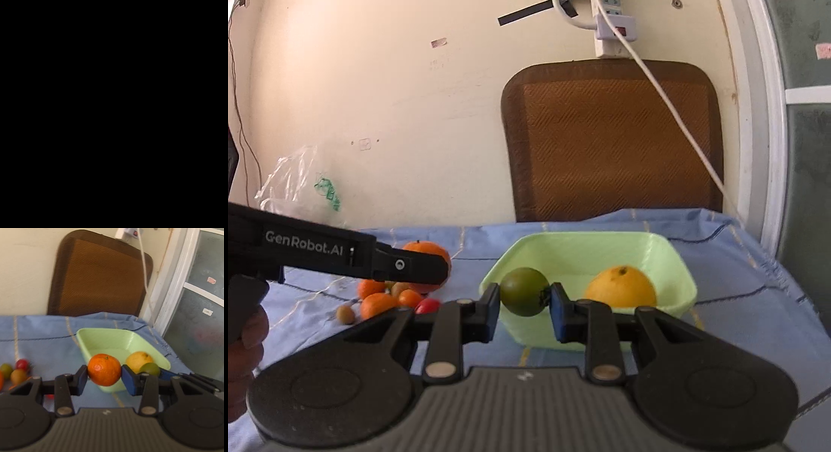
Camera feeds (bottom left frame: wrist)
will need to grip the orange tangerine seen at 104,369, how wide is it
0.034 m.

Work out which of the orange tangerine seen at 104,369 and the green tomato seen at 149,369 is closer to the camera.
The orange tangerine.

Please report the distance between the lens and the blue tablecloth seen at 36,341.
0.321 m.

